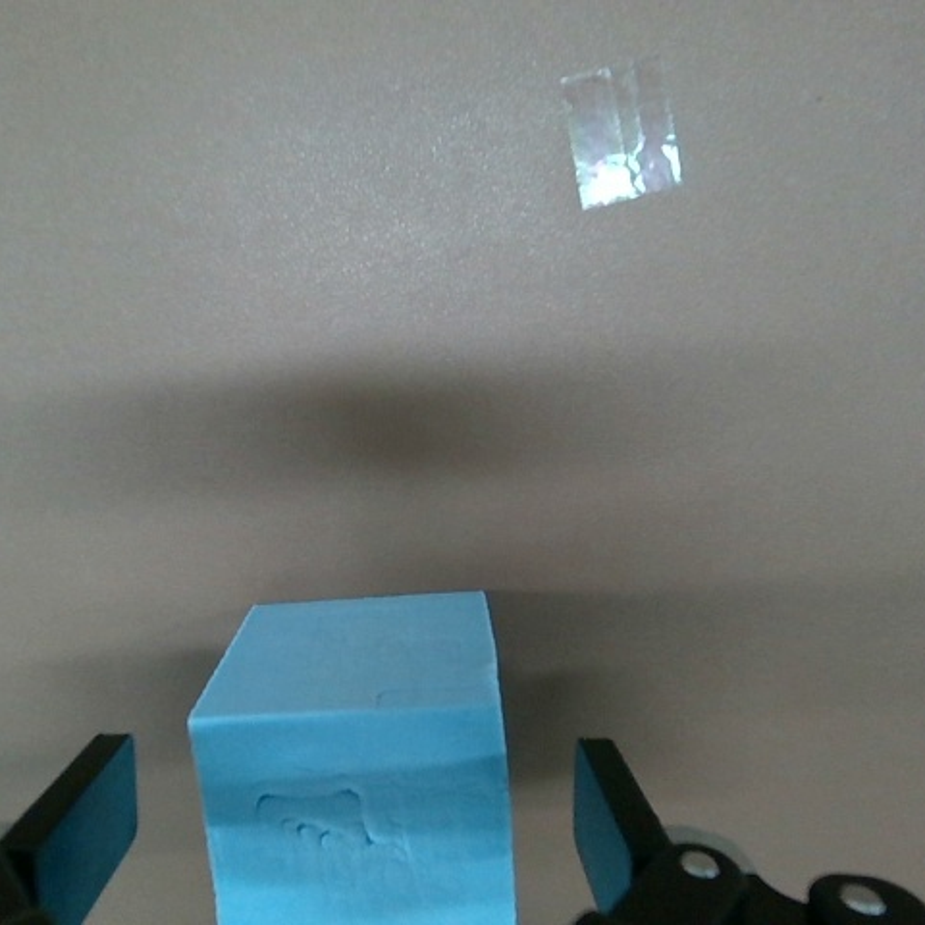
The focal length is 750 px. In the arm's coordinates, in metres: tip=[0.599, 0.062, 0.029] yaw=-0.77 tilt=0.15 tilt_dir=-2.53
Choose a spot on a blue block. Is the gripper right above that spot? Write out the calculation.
Blue block: at (345, 721)
Spot straight below the gripper: (358, 753)
Error right in the picture: about 0.000 m
Error up in the picture: about 0.021 m
Picture right, in the arm's axes = (cos(yaw), sin(yaw)) = (cos(-0.77), sin(-0.77)) = (0.718, -0.696)
Picture up, in the arm's axes = (-sin(yaw), cos(yaw)) = (0.696, 0.718)
Move = error right * picture right + error up * picture up = 0.000 * (0.718, -0.696) + 0.021 * (0.696, 0.718) = (0.015, 0.015) m
New position = tip + move = (0.599, 0.062) + (0.015, 0.015) = (0.614, 0.077) m
Length of the move = sqrt(0.015^2 + 0.015^2) = 0.021 m
Lined up (within 0.02 m)? 0.021 >= 0.02, so no
